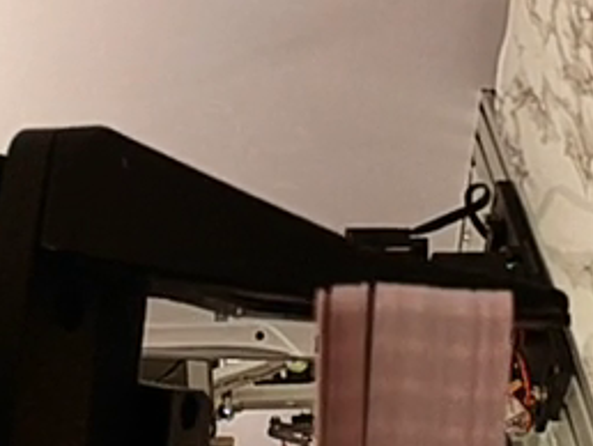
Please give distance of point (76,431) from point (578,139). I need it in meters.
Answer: 0.374 meters
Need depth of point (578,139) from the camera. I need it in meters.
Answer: 0.428 meters
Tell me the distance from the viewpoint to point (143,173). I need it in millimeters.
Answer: 111 millimeters
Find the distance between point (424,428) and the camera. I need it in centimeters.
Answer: 7.4 centimeters
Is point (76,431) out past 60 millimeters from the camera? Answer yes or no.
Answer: Yes
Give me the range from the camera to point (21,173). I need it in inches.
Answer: 4.4 inches
